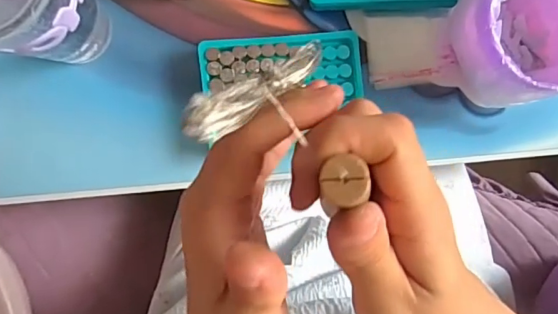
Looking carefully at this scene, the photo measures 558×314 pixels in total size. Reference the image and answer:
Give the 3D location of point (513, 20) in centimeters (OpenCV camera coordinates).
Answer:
(21.2, -12.2, 40.6)

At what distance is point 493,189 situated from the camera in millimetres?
576

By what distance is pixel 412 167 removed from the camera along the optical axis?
0.154 metres

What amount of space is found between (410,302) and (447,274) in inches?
0.65

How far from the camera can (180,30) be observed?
44.6 centimetres

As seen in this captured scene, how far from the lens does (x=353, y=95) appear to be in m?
0.409

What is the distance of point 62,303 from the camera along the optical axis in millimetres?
497

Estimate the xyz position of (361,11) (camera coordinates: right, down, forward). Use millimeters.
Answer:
(76, -130, 426)

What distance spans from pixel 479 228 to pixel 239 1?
32.1 centimetres

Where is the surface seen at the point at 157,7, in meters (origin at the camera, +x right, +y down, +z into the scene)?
(-0.099, -0.127, 0.434)

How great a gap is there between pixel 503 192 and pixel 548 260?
0.334 feet

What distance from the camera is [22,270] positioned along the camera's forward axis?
1.581 feet

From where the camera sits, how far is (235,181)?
179mm

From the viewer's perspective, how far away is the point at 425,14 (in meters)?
0.424

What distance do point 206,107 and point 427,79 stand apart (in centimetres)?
32.1

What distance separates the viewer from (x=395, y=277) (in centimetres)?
16.2

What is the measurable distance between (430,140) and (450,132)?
0.80 inches
